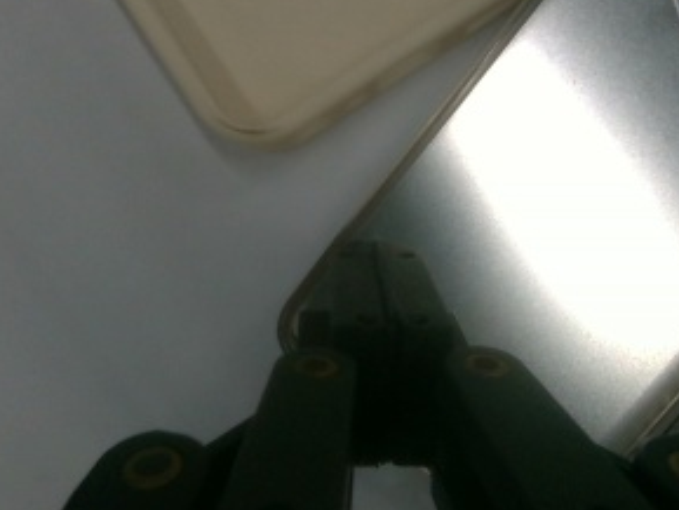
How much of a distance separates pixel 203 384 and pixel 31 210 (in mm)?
58

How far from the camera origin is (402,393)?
7.5 cm

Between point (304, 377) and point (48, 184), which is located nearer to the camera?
point (304, 377)

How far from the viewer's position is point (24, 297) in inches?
4.72

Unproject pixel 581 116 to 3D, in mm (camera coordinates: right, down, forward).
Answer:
(51, -29, 109)

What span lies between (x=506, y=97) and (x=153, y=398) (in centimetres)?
10.5

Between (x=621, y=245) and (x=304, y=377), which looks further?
(x=621, y=245)

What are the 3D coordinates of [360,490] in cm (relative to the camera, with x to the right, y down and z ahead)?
(0.4, 5.0, 11.0)

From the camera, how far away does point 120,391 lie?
0.395 feet

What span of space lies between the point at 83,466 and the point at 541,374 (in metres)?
0.11

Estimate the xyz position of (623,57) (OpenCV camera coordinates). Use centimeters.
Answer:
(6.0, -4.1, 10.8)

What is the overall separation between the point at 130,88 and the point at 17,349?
6.8 cm

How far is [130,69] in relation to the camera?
0.375 ft

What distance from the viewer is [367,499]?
0.379 ft

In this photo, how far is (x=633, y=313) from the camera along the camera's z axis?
11.1 cm

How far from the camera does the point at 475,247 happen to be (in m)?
0.11

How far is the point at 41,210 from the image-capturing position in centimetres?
11.8

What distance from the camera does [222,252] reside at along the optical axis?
0.381 ft

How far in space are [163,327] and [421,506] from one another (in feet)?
0.23
